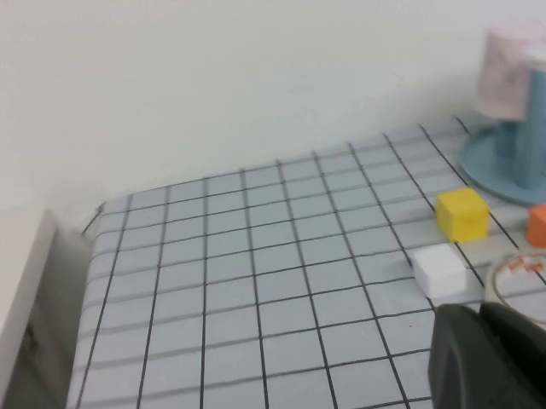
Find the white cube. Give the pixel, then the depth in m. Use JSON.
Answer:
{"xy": [439, 269], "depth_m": 0.426}

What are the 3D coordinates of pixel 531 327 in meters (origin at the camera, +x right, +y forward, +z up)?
(0.049, 0.100, -0.023)

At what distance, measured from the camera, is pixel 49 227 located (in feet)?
2.027

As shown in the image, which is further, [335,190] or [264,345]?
[335,190]

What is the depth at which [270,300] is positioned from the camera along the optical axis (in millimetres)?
459

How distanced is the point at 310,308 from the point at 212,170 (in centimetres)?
28.0

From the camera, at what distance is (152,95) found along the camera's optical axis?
0.599 m

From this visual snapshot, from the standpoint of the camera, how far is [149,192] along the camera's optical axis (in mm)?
643

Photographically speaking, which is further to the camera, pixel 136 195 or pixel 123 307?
pixel 136 195

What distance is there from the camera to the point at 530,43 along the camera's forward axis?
0.506 meters

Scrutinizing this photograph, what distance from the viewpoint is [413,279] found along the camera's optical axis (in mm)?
459

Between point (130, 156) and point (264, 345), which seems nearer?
point (264, 345)

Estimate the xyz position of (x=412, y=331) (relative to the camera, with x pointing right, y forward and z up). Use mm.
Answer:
(108, 411, -96)

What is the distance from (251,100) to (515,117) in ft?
0.965

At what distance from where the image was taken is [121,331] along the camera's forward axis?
0.449m

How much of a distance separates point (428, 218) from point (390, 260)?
0.253ft

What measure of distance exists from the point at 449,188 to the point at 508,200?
0.061m

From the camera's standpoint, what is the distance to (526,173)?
541 millimetres
